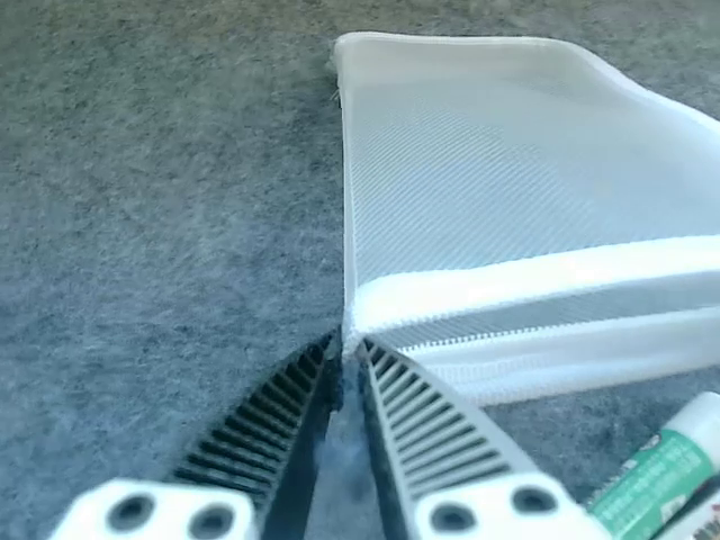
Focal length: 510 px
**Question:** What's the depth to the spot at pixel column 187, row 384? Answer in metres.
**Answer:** roughly 0.208m

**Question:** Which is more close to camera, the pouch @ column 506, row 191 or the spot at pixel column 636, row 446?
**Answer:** the spot at pixel column 636, row 446

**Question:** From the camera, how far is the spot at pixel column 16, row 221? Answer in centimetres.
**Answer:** roughly 25.3cm

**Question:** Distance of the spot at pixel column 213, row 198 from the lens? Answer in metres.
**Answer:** roughly 0.252m

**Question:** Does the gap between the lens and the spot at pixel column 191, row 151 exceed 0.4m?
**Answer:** no

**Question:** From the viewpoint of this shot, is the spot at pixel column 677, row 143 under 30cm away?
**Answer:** yes

